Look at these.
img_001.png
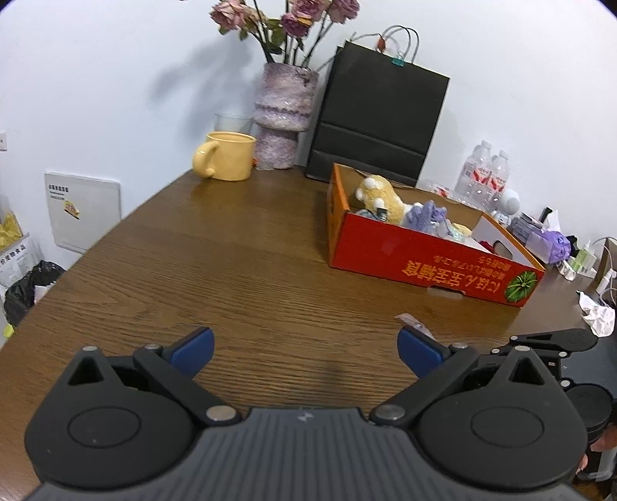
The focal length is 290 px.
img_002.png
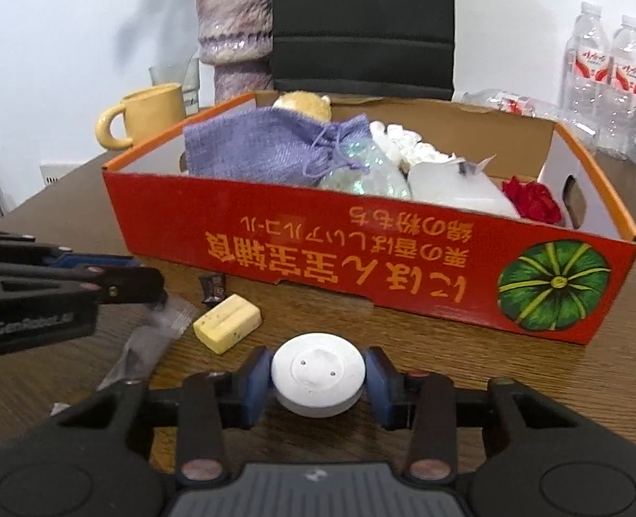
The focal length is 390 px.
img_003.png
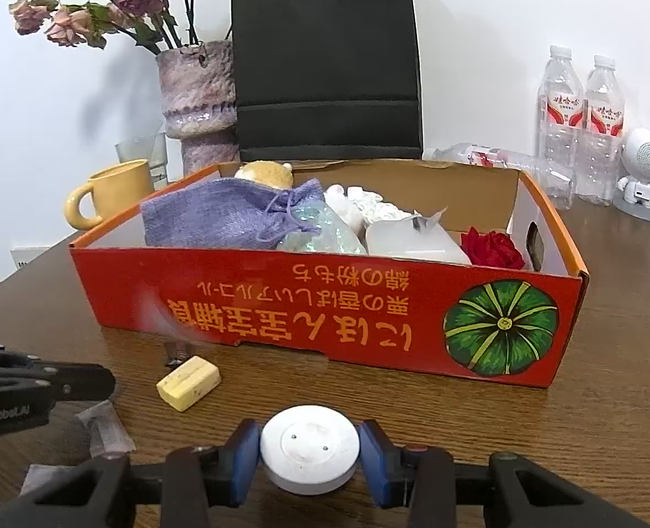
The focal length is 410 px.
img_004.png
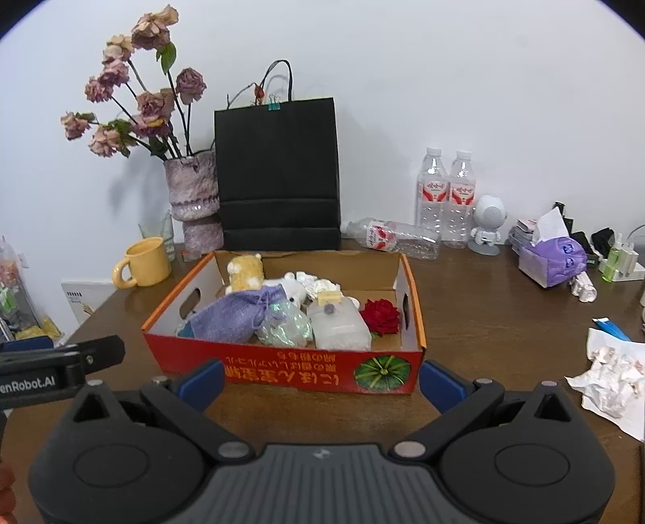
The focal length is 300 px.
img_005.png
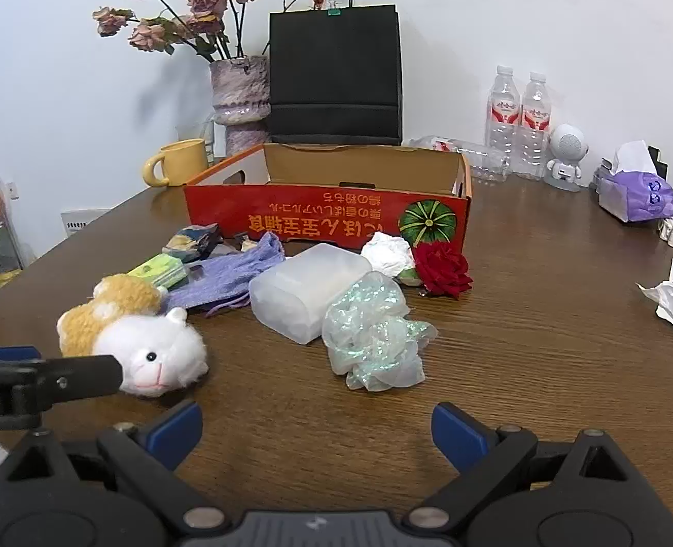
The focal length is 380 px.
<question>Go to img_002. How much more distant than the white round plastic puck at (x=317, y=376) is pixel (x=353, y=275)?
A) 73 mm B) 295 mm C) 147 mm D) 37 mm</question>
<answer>A</answer>
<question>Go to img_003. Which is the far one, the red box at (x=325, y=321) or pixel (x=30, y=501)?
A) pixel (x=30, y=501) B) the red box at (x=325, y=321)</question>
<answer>B</answer>
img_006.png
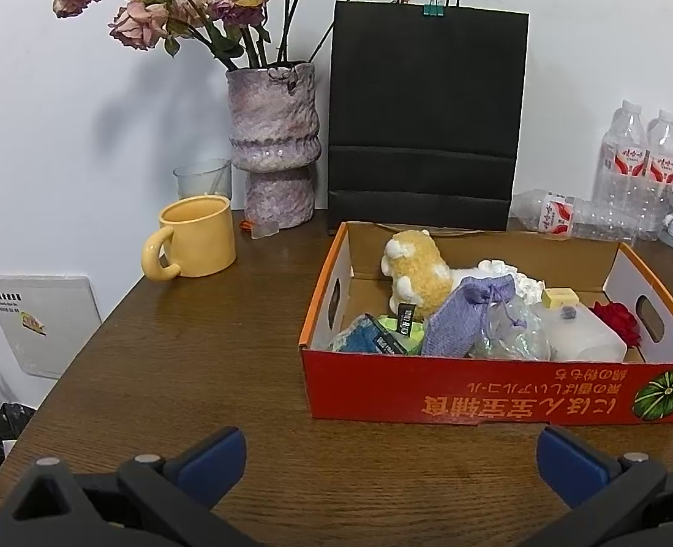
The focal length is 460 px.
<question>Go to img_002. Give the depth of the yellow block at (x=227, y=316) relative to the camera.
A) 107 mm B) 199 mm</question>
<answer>B</answer>
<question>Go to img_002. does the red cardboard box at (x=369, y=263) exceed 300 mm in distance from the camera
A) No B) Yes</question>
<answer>A</answer>
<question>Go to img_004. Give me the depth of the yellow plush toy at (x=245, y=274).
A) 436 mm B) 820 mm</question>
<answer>A</answer>
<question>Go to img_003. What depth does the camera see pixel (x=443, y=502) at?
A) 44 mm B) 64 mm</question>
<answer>B</answer>
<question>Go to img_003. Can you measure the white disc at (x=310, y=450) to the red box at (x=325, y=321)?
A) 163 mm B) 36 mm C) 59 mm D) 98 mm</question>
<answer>D</answer>
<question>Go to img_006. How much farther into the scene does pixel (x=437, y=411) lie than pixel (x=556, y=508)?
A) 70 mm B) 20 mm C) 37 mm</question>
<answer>A</answer>
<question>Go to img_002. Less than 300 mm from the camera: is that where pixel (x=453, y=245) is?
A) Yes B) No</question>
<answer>A</answer>
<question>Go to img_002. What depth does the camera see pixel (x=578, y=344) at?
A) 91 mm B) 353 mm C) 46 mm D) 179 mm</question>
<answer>D</answer>
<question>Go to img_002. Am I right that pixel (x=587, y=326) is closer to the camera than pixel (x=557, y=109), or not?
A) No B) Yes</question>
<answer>B</answer>
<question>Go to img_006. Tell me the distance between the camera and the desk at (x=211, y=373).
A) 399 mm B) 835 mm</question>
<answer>A</answer>
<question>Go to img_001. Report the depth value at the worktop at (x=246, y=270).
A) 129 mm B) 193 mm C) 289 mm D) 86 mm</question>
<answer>C</answer>
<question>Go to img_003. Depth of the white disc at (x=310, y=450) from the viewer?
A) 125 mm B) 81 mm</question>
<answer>A</answer>
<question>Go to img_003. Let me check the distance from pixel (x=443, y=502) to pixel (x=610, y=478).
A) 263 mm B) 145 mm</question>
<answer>B</answer>
